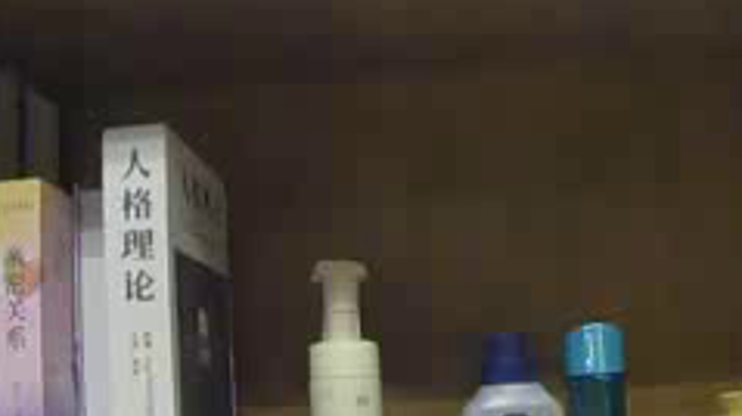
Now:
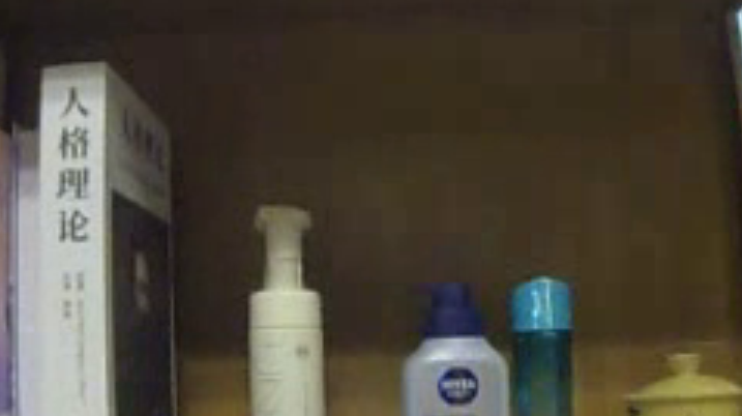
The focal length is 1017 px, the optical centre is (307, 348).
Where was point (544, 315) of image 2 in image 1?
[597, 358]
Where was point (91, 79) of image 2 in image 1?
[151, 140]
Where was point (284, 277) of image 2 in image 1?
[341, 329]
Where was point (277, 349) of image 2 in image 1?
[337, 399]
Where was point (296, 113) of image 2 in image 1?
[347, 164]
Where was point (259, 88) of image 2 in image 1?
[310, 140]
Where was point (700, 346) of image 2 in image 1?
out of view
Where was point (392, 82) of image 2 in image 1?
[440, 131]
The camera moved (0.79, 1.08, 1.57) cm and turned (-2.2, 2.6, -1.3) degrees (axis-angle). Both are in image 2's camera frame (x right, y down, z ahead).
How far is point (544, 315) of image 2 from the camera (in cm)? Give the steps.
In image 1: (597, 358)
Lens distortion: too large to triangulate
Depth by eye ~ 58.1 cm
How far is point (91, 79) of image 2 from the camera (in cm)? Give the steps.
In image 1: (151, 140)
Lens distortion: too large to triangulate
Depth by eye ~ 49.4 cm
